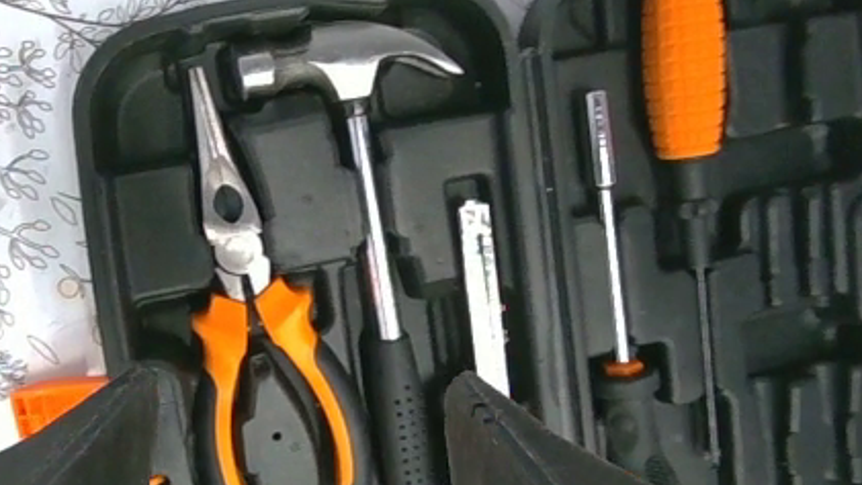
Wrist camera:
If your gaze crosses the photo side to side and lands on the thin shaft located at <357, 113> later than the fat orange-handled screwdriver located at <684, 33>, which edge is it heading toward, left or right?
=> left
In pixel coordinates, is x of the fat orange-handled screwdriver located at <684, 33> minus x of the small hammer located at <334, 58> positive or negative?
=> positive
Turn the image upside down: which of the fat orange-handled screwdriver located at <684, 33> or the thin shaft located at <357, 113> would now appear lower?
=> the fat orange-handled screwdriver
